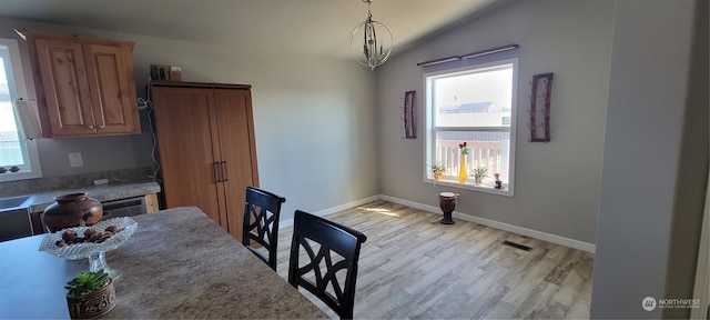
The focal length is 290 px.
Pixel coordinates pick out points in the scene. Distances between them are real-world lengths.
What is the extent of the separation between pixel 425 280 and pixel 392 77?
10.3ft

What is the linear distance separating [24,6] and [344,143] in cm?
344

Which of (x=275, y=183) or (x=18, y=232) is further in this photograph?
(x=275, y=183)

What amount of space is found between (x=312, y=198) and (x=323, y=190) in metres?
0.21

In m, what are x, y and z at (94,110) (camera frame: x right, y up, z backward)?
(-2.13, 0.40, -2.42)

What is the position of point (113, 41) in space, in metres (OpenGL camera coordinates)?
(-1.98, 0.97, -2.42)

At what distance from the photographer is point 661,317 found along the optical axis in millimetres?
1330

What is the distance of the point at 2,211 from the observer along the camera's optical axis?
1.97m

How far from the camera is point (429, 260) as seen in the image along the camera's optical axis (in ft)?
9.61

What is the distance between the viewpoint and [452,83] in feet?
13.3

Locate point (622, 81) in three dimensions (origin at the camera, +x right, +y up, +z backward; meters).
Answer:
(1.24, 0.36, -1.37)

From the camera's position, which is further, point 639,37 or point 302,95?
point 302,95

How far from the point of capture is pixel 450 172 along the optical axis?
4242mm

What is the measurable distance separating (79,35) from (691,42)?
4.01 m

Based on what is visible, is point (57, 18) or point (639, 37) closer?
point (639, 37)

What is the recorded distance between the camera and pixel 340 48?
3.99 m

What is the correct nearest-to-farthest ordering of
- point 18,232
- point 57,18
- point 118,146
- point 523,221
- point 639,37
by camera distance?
point 639,37
point 18,232
point 57,18
point 118,146
point 523,221

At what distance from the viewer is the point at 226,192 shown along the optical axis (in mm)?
3072

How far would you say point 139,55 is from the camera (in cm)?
287

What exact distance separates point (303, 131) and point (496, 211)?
8.96 ft

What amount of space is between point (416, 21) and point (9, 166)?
4.11 m

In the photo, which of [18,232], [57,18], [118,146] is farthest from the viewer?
[118,146]

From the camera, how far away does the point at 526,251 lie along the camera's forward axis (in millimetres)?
3057
